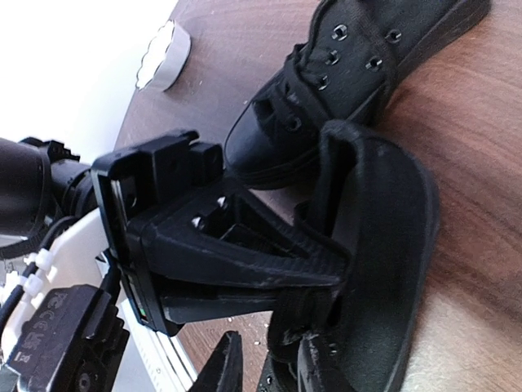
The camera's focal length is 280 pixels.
the shoe at (364, 45) observed depth = 133 millimetres
left/right shift for the shoe at (364, 45) = 54 millimetres right
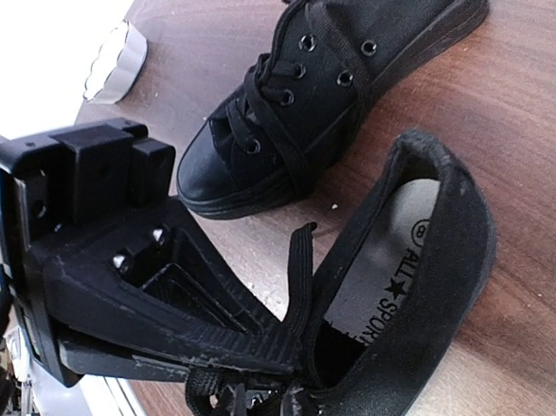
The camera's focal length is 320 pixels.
the shoe at (260, 153) observed depth = 173 millimetres
left/right shift for the white bowl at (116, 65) = 195 millimetres left
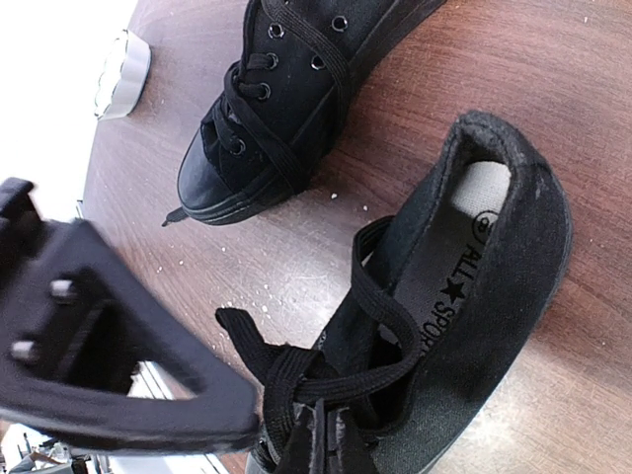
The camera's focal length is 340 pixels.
the shoe at (264, 135) observed depth = 161 millimetres
left/right shift for the shoe at (264, 135) = 30 millimetres left
